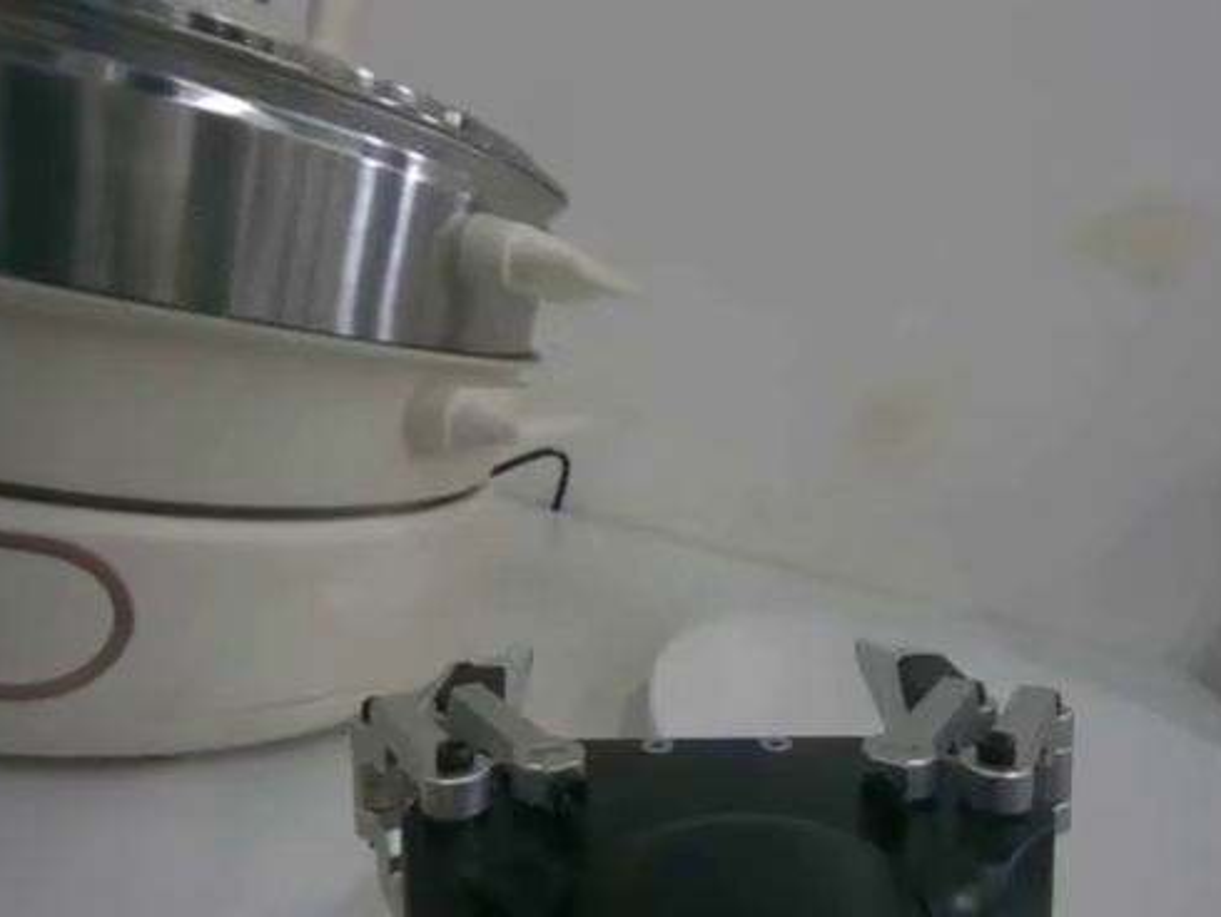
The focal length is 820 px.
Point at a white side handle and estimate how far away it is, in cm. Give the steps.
Pixel: (512, 252)
Edges: (535, 297), (554, 237)
Size in pixels = sqrt((554 - 535)^2 + (297 - 237)^2) = 63 px
Actual size ≈ 2.2 cm
Distance = focal length * actual size / size in pixels = 820 * 2.2 / 63 = 28.6 cm
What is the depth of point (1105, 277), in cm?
61.0
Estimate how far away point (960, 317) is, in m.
0.62
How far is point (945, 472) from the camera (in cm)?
64.0
